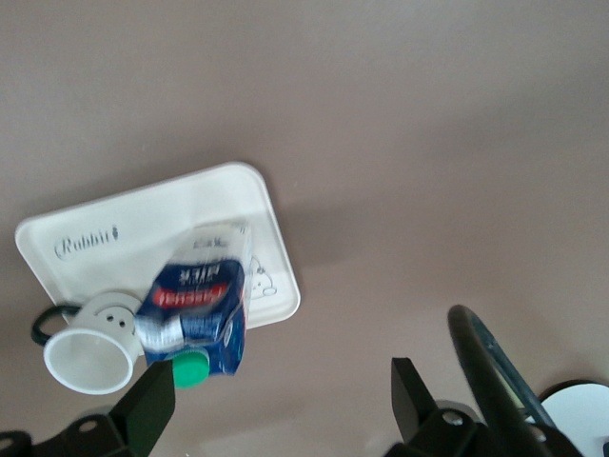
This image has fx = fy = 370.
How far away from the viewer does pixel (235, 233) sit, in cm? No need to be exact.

41 centimetres.

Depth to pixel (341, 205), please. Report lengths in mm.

443 millimetres.

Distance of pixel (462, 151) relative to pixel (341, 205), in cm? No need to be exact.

15 centimetres.

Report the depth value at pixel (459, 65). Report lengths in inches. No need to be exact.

15 inches.

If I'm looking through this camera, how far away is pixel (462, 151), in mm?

422 millimetres.

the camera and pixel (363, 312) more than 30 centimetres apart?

Yep.

